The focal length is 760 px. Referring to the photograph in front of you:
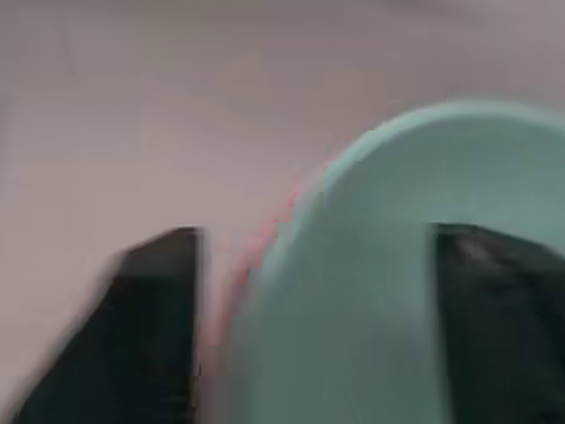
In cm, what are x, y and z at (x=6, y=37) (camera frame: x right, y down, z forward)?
(-7.3, -4.6, 19.6)

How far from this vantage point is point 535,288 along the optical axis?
77 millimetres

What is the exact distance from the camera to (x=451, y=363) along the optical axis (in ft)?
0.307

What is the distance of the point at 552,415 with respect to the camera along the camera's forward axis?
65 millimetres

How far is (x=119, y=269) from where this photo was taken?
0.084 meters

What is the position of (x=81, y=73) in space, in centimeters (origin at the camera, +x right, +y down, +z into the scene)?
(-5.4, -3.7, 19.8)

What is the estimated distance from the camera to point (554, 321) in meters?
0.073

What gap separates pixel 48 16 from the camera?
20.1 centimetres

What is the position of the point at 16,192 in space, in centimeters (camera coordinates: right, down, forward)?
(-6.5, -0.5, 18.2)

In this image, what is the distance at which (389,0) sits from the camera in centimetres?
24.2

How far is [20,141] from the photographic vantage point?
0.187m

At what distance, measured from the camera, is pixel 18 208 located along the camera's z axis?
0.180 meters
